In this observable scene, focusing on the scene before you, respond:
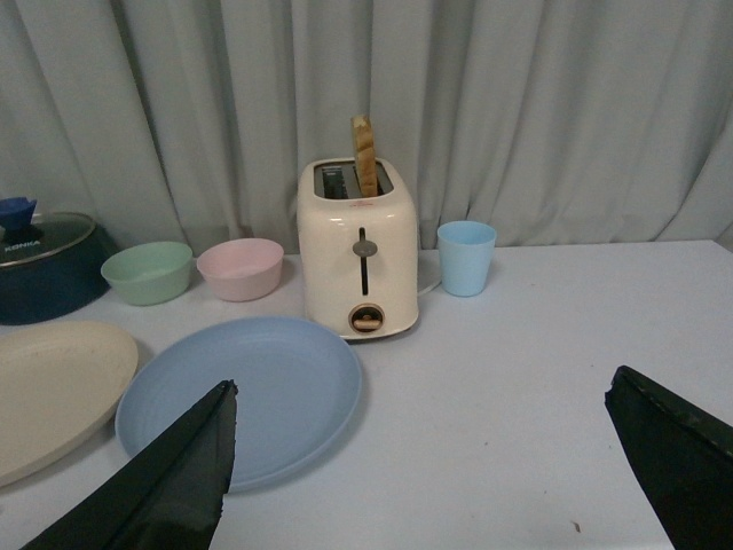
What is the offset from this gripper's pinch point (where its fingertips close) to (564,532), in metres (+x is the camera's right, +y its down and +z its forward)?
(0.140, 0.166, 0.237)

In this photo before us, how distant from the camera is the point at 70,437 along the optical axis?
0.383m

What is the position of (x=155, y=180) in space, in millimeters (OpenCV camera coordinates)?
(-304, -144, 651)

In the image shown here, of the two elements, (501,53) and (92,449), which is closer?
(92,449)

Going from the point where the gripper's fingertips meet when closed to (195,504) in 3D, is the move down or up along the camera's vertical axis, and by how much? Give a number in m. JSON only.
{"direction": "down", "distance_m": 0.017}

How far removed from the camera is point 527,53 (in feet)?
1.828

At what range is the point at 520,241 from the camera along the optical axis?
73.6 centimetres

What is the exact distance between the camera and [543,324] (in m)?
0.562

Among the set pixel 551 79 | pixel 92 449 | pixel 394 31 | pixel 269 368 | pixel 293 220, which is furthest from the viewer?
pixel 293 220

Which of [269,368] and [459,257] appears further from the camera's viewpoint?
[459,257]

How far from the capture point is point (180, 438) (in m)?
0.079

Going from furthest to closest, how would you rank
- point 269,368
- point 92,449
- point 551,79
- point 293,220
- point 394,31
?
point 293,220 → point 551,79 → point 394,31 → point 269,368 → point 92,449

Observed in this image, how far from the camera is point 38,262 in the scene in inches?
22.04

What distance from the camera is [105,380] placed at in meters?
0.482

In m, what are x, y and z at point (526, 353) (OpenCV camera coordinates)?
(0.181, 0.083, 0.516)

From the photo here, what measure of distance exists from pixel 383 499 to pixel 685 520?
12.48 inches

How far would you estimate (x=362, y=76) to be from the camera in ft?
1.912

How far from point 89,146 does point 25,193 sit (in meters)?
0.139

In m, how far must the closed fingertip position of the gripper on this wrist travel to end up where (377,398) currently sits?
0.374

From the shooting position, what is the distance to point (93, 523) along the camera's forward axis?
0.205 feet

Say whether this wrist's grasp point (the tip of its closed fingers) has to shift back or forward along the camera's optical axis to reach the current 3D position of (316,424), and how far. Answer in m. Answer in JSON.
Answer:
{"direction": "forward", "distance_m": 0.326}

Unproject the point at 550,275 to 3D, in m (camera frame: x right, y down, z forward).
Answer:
(0.267, -0.007, 0.662)

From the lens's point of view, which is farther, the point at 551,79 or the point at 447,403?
the point at 551,79

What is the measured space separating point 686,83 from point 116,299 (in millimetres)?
821

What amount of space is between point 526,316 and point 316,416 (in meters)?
0.299

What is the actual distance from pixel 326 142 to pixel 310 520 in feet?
1.526

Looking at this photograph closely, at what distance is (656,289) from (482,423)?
0.372 meters
